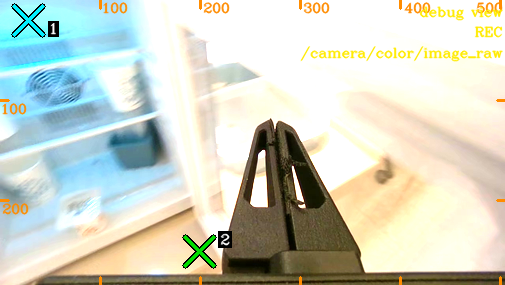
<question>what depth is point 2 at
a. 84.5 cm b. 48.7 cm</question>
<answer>b. 48.7 cm</answer>
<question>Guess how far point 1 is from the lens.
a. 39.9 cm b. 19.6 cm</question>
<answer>a. 39.9 cm</answer>
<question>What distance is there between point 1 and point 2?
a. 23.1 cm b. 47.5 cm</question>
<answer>b. 47.5 cm</answer>
